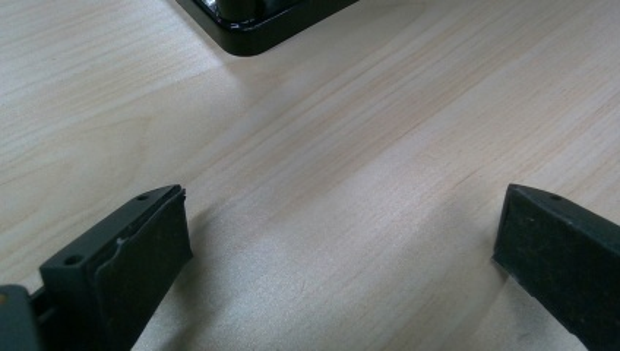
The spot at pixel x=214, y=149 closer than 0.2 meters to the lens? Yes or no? Yes
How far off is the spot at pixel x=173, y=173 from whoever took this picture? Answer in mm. 110 millimeters
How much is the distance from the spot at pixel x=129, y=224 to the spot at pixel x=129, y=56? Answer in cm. 10.1 centimeters
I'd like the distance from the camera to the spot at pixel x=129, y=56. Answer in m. 0.133 meters
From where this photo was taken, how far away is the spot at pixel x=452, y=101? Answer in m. 0.124 meters
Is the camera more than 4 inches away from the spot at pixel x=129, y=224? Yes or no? No
